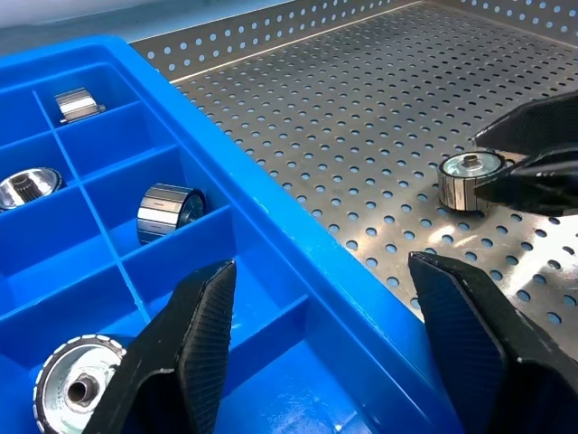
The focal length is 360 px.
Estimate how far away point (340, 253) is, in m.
0.119
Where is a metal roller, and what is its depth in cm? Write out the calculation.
Position in the image: (169, 207)
Edges: (137, 220), (199, 190)
Size in the image = √((199 - 137)² + (220 - 190)²) = 69 px
True size ≈ 3.2 cm
Distance = focal length · true size / size in the image = 360 · 3.2 / 69 = 16.7 cm
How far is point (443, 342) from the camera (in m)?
0.085
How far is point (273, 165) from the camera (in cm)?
26.4
